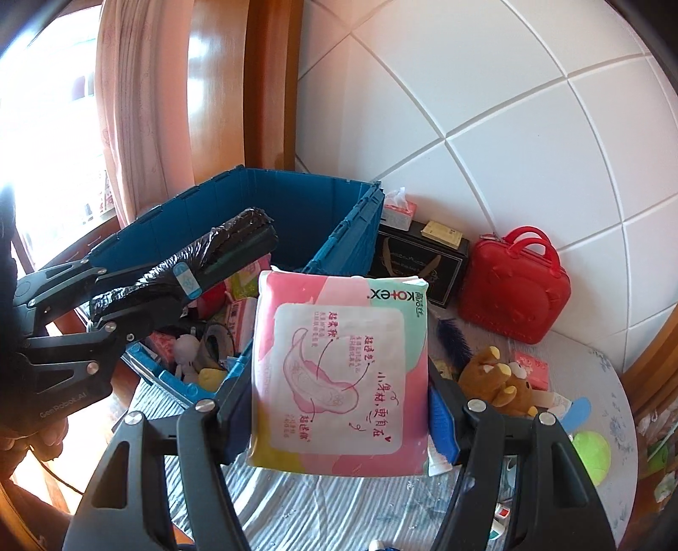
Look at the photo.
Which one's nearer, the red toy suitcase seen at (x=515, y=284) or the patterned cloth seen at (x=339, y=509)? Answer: The patterned cloth
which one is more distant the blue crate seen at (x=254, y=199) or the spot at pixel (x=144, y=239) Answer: The blue crate seen at (x=254, y=199)
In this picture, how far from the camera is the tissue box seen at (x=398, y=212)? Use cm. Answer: Approx. 62.2 centimetres
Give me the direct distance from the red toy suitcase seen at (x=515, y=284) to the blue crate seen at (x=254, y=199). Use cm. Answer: Approx. 72.9 centimetres
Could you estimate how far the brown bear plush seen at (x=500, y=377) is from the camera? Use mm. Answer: Approx. 345 millimetres
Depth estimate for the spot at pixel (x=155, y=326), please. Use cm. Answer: Approx. 12.2 centimetres
